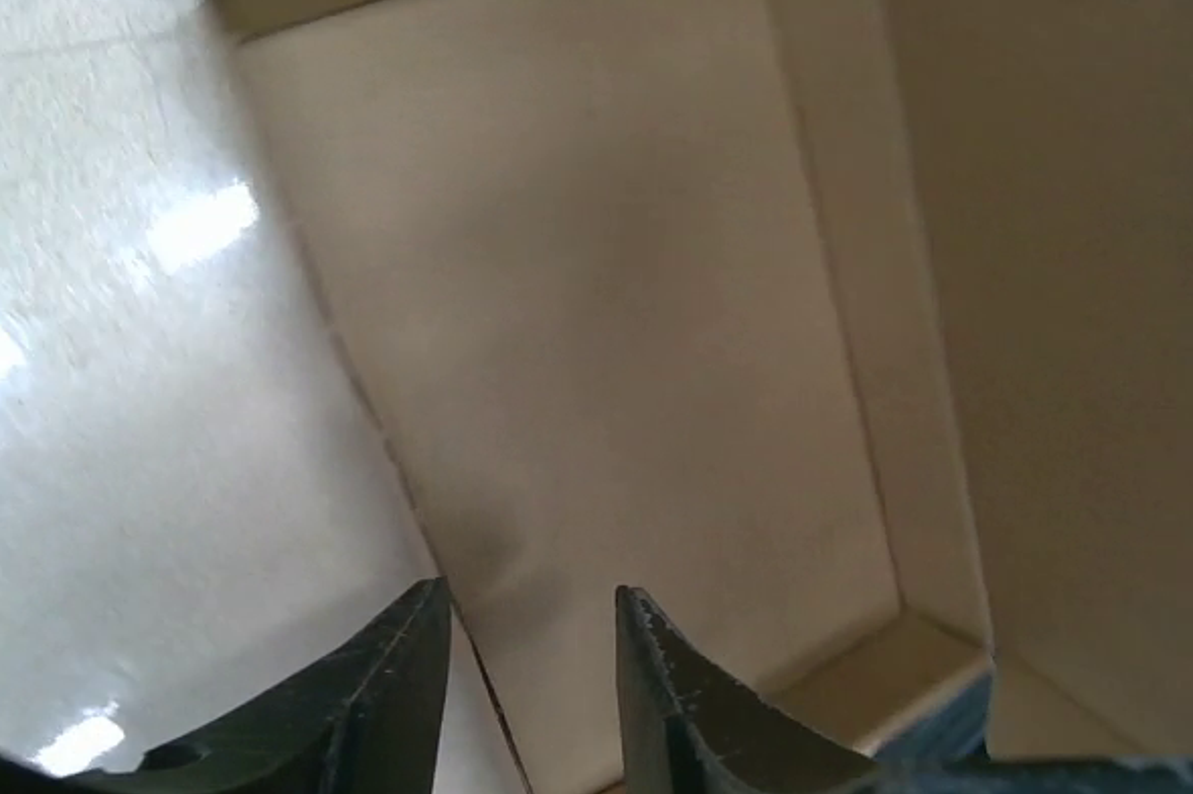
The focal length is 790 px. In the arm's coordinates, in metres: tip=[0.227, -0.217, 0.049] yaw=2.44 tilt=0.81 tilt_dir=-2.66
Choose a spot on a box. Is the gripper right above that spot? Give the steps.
Box: at (626, 244)
Going straight down, the gripper lands at: (475, 557)
Gap right in the picture: about 0.037 m
Gap up in the picture: about 0.073 m
Picture right, in the arm's axes = (cos(yaw), sin(yaw)) = (cos(2.44), sin(2.44)) = (-0.764, 0.645)
Picture up, in the arm's axes = (-sin(yaw), cos(yaw)) = (-0.645, -0.764)
Move = gap right * picture right + gap up * picture up = 0.037 * (-0.764, 0.645) + 0.073 * (-0.645, -0.764) = (-0.075, -0.032) m
New position = tip + move = (0.227, -0.217) + (-0.075, -0.032) = (0.152, -0.249) m
Distance to move = sqrt((-0.075)^2 + (-0.032)^2) = 0.082 m
Lined up (within 0.02 m)? 0.082 >= 0.02, so no
